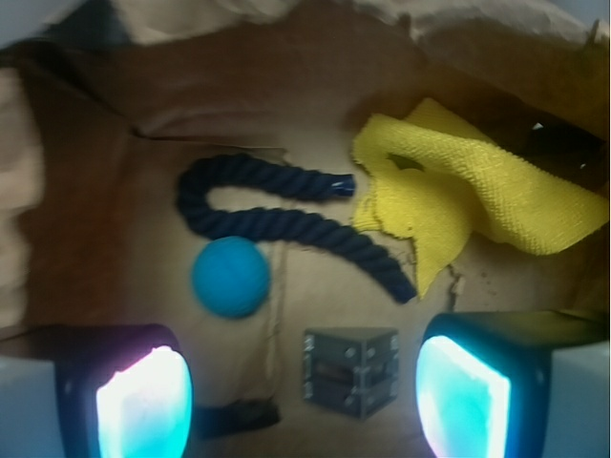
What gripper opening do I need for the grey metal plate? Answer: Around 2.6 inches, I'd say.
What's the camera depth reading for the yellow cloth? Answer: Roughly 8.0 inches.
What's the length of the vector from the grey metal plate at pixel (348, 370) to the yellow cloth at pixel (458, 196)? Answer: ~5.3 inches
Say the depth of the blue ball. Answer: About 7.5 inches.
